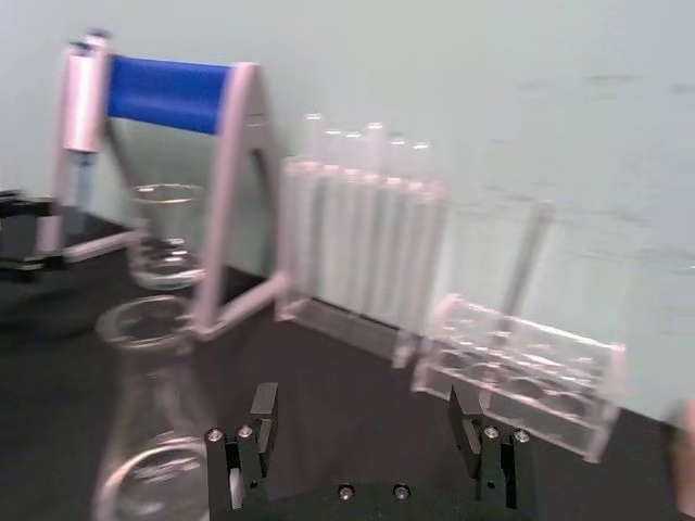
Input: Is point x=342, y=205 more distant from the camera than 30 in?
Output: no
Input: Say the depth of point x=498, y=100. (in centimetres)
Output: about 37.9 cm
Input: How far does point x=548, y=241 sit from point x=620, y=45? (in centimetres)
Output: about 16.5 cm
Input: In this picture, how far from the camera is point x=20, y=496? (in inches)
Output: about 10.7 in
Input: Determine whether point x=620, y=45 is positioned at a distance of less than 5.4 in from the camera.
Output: no
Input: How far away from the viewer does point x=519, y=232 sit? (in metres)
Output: about 0.405 m
